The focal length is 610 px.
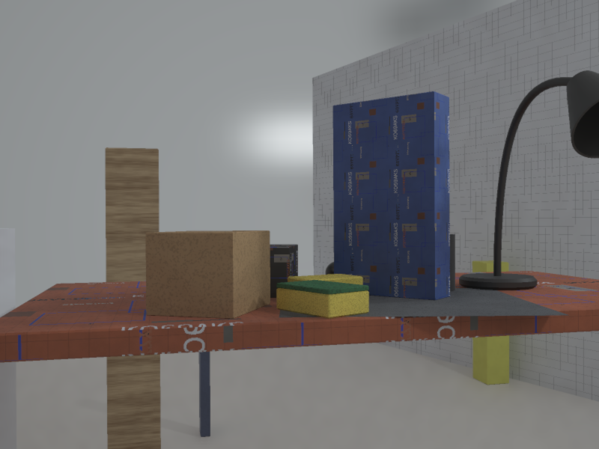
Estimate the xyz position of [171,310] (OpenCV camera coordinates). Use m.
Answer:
(-0.152, 0.102, 0.729)

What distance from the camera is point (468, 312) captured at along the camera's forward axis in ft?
2.445

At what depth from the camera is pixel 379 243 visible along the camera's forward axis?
0.910 m

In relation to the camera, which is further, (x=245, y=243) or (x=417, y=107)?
(x=417, y=107)

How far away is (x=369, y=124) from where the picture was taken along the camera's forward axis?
0.919 meters

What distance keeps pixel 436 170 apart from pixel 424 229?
0.084 metres

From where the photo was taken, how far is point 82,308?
0.801 meters

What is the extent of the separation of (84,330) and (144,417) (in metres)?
1.598

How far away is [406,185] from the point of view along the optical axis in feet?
2.898

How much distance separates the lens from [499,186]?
39.94 inches

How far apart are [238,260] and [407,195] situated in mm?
290

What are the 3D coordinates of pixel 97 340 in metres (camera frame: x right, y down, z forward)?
(-0.211, 0.122, 0.643)

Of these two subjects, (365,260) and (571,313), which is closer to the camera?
(571,313)

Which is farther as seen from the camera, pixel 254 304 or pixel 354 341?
pixel 254 304

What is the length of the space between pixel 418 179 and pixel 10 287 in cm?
74.1

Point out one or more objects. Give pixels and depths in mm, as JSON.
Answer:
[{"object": "box", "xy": [393, 194], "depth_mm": 896}, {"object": "sponge", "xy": [323, 298], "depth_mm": 708}]

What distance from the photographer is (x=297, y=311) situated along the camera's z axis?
74.5 cm

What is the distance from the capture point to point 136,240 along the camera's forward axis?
6.893ft
